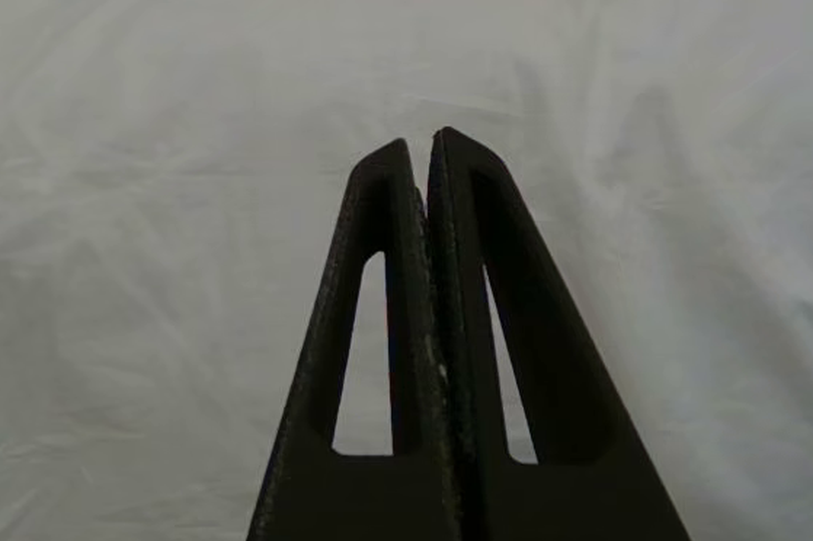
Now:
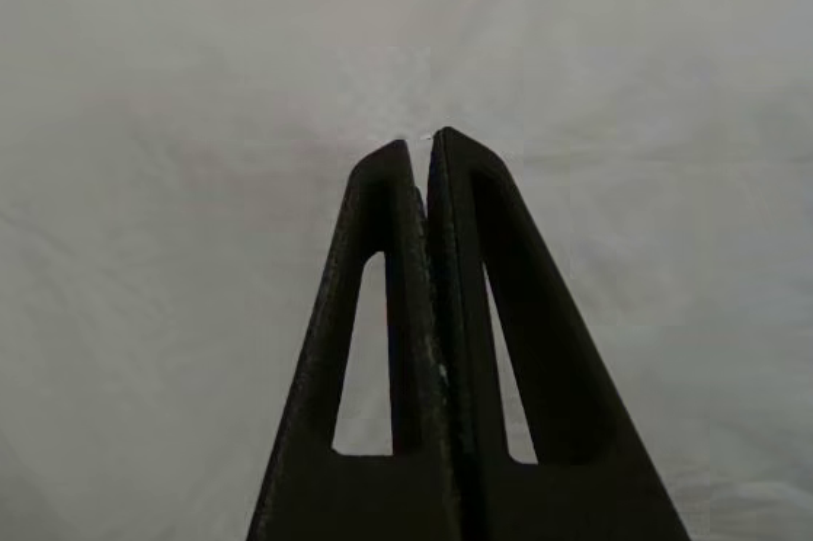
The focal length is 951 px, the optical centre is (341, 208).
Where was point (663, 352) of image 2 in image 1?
[209, 360]
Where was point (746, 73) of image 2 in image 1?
[290, 88]
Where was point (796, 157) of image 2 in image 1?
[331, 169]
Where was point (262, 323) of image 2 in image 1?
out of view
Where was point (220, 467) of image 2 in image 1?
out of view
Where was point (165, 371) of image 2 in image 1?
out of view
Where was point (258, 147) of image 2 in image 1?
out of view
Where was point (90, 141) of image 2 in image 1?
out of view
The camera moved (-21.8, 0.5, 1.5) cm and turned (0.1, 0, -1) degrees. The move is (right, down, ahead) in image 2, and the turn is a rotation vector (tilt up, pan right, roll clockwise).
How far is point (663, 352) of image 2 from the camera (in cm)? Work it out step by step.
In image 1: (209, 360)
Lens distortion: small
Without the rotation = (209, 360) rotated by (-0.1, 0, 1) degrees = (206, 359)
Shift in x = 206 - 663 = -457 px
Pixels from centre = 206 - 341 = -135 px
Depth = (focal length · move right - pixels from centre · move ahead) / shift = (951 · (-21.8) - (-135) · 1.5) / (-457) = (-20731.8 - (-202.5)) / (-457) = -20529.3 / (-457) = 44.9 cm
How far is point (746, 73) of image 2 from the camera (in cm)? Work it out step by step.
In image 1: (290, 88)
Lens distortion: small
Without the rotation = (290, 88) rotated by (-0.1, 0, 1) degrees = (292, 89)
Shift in x = 292 - 746 = -454 px
Pixels from centre = 292 - 341 = -49 px
Depth = (focal length · move right - pixels from centre · move ahead) / shift = (951 · (-21.8) - (-49) · 1.5) / (-454) = (-20731.8 - (-73.5)) / (-454) = -20658.3 / (-454) = 45.5 cm
